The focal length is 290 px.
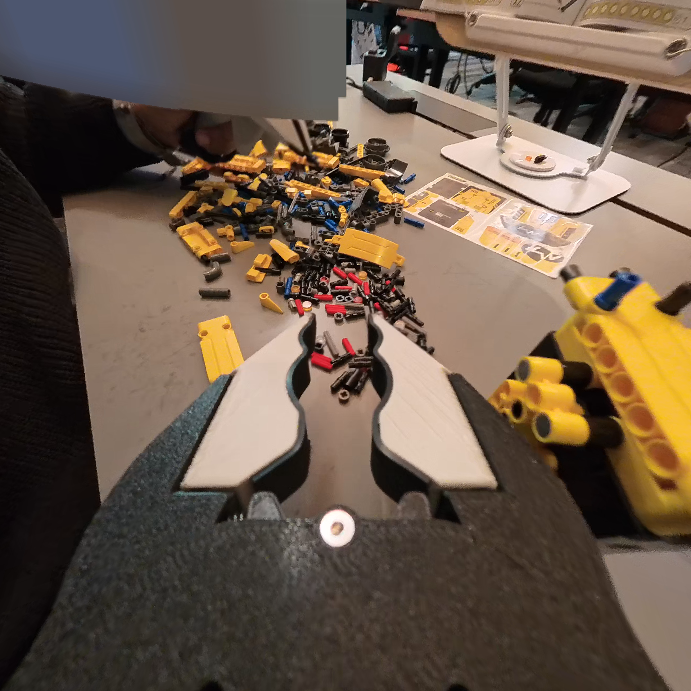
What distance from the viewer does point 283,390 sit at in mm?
88

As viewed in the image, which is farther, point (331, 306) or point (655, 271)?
point (655, 271)

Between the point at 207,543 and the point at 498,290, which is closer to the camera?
the point at 207,543

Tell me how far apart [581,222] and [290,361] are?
0.406 metres

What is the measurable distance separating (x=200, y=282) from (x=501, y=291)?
0.269 m

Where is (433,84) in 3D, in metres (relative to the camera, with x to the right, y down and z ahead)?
(0.637, -1.897, 2.107)

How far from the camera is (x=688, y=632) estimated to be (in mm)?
128

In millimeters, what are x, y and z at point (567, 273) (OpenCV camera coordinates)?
(70, -23, 91)

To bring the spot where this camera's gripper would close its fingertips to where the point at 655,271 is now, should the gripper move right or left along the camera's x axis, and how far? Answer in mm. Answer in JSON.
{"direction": "right", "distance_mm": 305}

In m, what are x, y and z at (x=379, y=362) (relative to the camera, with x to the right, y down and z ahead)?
(0.012, 0.006, 0.103)

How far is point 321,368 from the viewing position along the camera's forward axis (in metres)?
0.206

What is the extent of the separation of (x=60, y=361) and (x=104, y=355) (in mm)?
24

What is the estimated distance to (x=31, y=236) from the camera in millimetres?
214

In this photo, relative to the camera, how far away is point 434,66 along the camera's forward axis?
2026 millimetres

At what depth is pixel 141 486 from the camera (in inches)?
2.46

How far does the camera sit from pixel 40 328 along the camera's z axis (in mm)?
194

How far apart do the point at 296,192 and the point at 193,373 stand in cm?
25.4

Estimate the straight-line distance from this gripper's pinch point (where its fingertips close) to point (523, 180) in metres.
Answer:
0.399

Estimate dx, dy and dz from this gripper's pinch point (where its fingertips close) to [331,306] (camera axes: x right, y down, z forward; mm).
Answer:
(-11, -17, 84)

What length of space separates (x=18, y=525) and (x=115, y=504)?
170mm

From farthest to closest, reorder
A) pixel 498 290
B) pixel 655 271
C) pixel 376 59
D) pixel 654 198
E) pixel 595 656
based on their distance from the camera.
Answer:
pixel 376 59
pixel 654 198
pixel 655 271
pixel 498 290
pixel 595 656

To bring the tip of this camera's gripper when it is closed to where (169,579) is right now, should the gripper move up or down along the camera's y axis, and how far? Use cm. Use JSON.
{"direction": "down", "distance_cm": 5.1}

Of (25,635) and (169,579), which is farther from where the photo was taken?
(25,635)

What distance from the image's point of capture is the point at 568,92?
1538 mm

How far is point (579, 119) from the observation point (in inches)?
95.82

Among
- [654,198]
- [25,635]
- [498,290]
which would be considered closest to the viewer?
[25,635]

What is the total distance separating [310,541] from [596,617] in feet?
0.152
